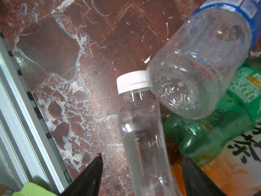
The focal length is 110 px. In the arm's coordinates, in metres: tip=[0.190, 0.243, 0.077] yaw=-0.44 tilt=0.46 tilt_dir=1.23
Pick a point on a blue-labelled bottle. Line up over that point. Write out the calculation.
Blue-labelled bottle: at (200, 67)
Where the gripper would land: (142, 134)
Error right in the image ≈ 0.041 m
Error up in the image ≈ 0.069 m
Image right, in the arm's axes = (cos(yaw), sin(yaw)) = (cos(-0.44), sin(-0.44)) = (0.905, -0.426)
Image up, in the arm's axes = (-sin(yaw), cos(yaw)) = (0.426, 0.905)
Move = error right · image right + error up · image up = 0.041 · (0.905, -0.426) + 0.069 · (0.426, 0.905) = (0.066, 0.045) m
New position = tip + move = (0.190, 0.243) + (0.066, 0.045) = (0.256, 0.288) m
Length of the move = √(0.066² + 0.045²) = 0.080 m
Lined up already (within 0.02 m)? 0.080 ≥ 0.02, so no
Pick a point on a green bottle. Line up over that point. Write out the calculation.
Green bottle: at (234, 119)
Where the gripper would land: (142, 134)
Error right in the image ≈ 0.084 m
Error up in the image ≈ 0.033 m
Image right, in the arm's axes = (cos(yaw), sin(yaw)) = (cos(-0.44), sin(-0.44)) = (0.905, -0.426)
Image up, in the arm's axes = (-sin(yaw), cos(yaw)) = (0.426, 0.905)
Move = error right · image right + error up · image up = 0.084 · (0.905, -0.426) + 0.033 · (0.426, 0.905) = (0.090, -0.006) m
New position = tip + move = (0.190, 0.243) + (0.090, -0.006) = (0.280, 0.237) m
Length of the move = √(0.090² + (-0.006)²) = 0.090 m
Lined up already (within 0.02 m)? 0.090 ≥ 0.02, so no
